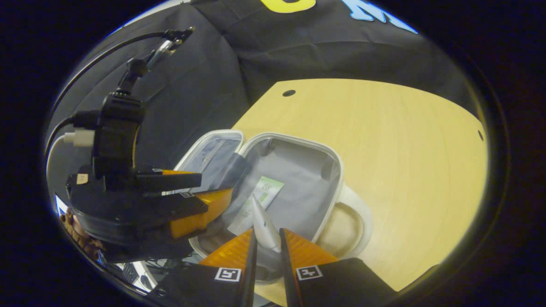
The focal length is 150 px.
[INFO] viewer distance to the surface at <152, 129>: 0.767 metres.
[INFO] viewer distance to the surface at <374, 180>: 0.223 metres.
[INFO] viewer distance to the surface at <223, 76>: 0.912 metres.
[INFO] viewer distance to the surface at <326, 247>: 0.181 metres.
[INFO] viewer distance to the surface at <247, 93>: 1.023 metres.
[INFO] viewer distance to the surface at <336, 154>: 0.207 metres.
